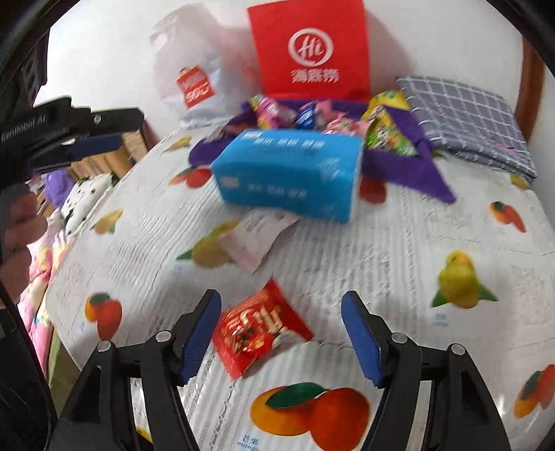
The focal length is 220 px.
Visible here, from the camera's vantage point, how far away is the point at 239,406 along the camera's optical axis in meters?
0.114

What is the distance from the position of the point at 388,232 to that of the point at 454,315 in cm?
10.4

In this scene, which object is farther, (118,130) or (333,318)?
(333,318)

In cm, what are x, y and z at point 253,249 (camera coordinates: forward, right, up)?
(19.3, -2.1, -2.2)

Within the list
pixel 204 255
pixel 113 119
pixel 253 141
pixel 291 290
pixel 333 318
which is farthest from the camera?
pixel 253 141

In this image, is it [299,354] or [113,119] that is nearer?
[113,119]

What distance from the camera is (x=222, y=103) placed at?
1.408 feet

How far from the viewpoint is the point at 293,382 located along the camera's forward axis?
0.123 metres

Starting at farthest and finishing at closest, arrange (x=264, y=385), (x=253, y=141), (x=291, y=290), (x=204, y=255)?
(x=253, y=141)
(x=204, y=255)
(x=291, y=290)
(x=264, y=385)

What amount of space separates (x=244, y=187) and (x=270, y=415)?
0.212 meters

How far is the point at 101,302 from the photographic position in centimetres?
18.7

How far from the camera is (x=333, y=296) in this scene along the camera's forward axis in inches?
6.35

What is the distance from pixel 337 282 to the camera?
6.66 inches

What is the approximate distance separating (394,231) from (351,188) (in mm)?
65

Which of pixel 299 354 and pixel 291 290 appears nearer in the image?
pixel 299 354

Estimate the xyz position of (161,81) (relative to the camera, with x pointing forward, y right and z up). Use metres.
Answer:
(0.403, -0.290, 0.365)

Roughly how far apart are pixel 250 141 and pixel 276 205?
82 millimetres

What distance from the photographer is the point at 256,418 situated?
10.7 centimetres

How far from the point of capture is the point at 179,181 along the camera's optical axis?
31.8 cm

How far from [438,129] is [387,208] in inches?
8.28

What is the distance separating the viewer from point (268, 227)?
20.3 centimetres

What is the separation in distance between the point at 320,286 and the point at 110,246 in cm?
29.0

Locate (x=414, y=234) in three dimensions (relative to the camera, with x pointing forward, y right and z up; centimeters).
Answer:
(18.8, 13.7, -0.8)
